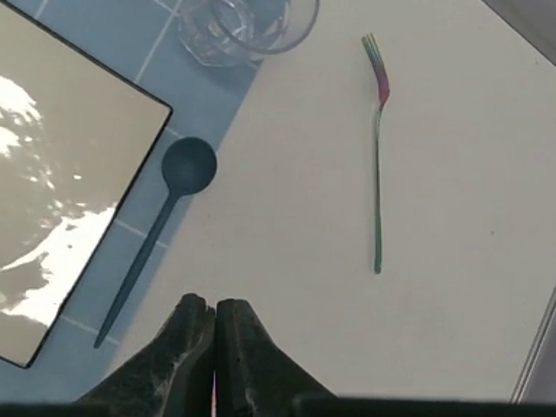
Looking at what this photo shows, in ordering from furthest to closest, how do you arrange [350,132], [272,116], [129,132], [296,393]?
[350,132] > [272,116] > [129,132] > [296,393]

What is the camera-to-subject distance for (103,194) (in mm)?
401

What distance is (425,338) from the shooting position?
0.56 metres

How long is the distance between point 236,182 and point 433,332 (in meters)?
0.26

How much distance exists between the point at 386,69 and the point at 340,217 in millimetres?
142

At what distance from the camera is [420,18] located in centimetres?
55.0

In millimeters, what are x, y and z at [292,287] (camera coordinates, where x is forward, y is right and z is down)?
(493, 12, 69)

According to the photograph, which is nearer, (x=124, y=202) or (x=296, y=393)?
(x=296, y=393)

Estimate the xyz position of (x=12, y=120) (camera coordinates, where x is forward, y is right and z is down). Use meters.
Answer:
(0.374, -0.181, -0.061)

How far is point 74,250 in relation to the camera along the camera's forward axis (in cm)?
39.2

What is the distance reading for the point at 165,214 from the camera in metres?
0.43

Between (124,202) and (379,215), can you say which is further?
(379,215)

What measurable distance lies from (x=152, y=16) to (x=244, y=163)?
0.14 meters

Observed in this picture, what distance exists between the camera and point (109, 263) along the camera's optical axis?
1.366 ft

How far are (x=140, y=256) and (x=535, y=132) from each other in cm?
43.9

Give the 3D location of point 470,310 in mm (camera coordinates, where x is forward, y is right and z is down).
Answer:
(589, 194, 104)

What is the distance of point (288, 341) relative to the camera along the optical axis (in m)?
0.49

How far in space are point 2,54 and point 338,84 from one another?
0.28 metres

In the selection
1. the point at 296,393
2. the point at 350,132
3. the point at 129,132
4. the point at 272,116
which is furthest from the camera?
the point at 350,132

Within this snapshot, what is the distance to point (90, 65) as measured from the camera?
1.294 feet

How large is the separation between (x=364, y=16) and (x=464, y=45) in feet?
0.39

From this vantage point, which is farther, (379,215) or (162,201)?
(379,215)

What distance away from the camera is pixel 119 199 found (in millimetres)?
406
